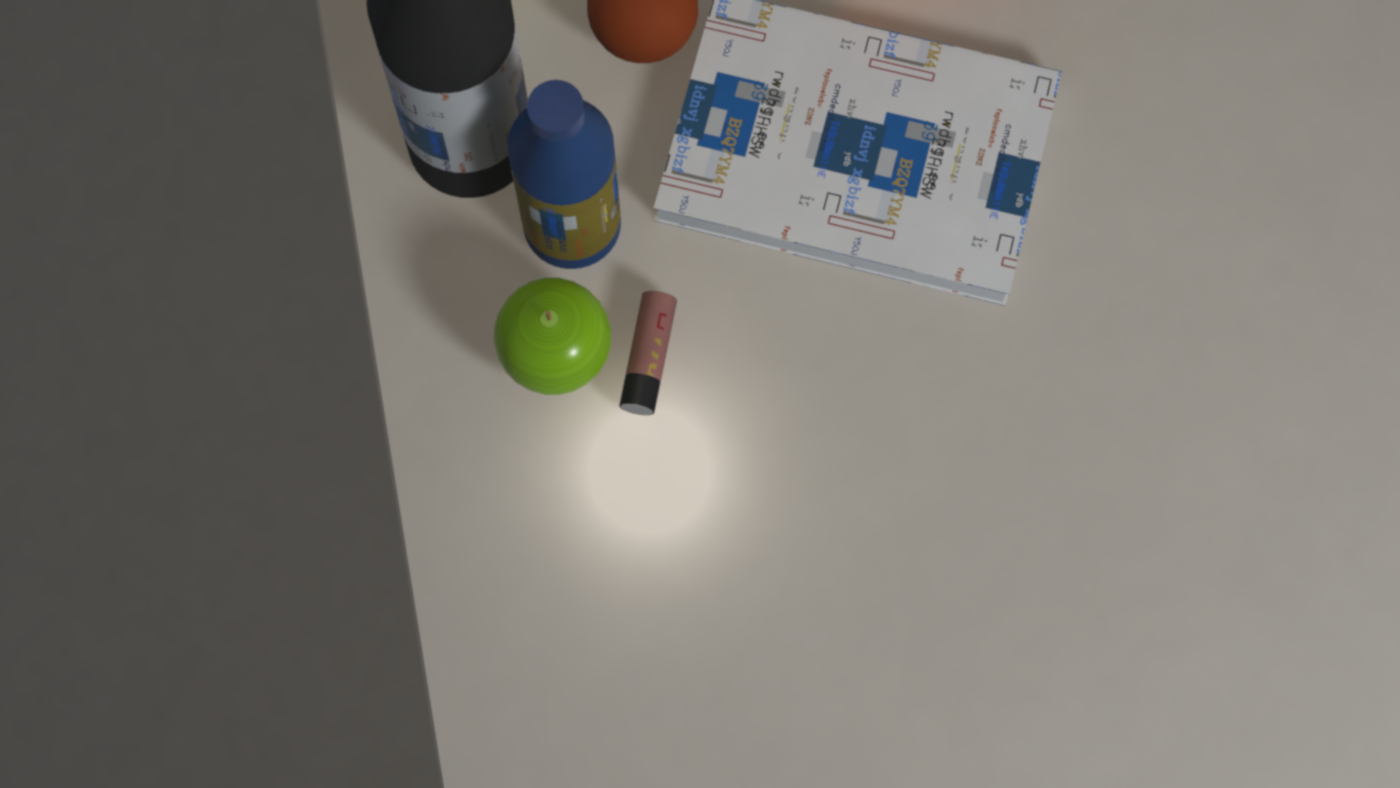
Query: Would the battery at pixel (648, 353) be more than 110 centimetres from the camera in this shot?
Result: yes
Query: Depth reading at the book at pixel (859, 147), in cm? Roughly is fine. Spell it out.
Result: one hundred forty-four centimetres
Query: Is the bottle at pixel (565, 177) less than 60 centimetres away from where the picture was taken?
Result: no
